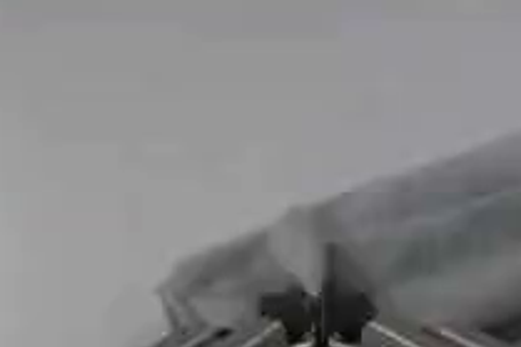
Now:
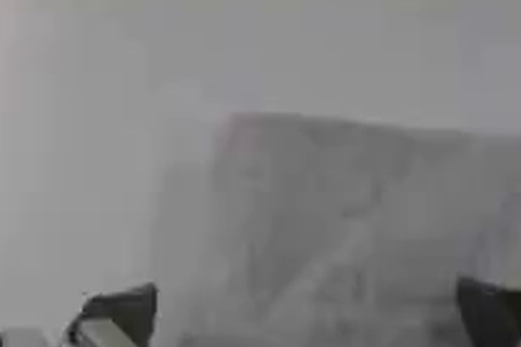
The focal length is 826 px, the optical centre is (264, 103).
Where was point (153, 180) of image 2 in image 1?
out of view
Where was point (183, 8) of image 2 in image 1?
out of view
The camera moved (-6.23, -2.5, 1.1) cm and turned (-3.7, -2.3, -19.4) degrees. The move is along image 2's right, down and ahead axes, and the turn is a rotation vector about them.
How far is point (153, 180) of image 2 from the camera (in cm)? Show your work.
In image 1: out of view, so can't triangulate
Depth: about 29.1 cm
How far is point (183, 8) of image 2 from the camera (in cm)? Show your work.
In image 1: out of view, so can't triangulate
Depth: about 39.6 cm
